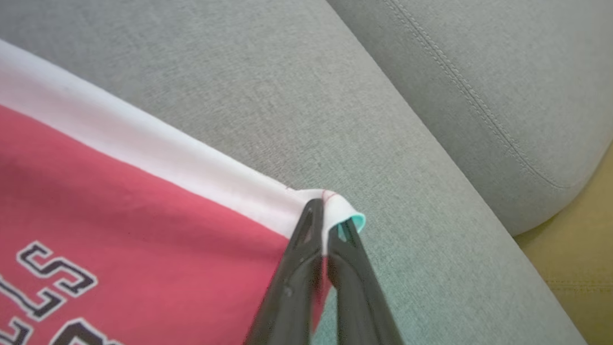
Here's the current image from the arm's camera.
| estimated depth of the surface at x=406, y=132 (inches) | 8.0 |
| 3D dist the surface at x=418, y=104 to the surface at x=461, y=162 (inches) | 3.2 |
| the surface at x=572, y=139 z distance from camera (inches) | 11.7 |
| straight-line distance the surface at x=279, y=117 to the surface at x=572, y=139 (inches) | 13.7 |
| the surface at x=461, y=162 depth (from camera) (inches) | 12.3 |
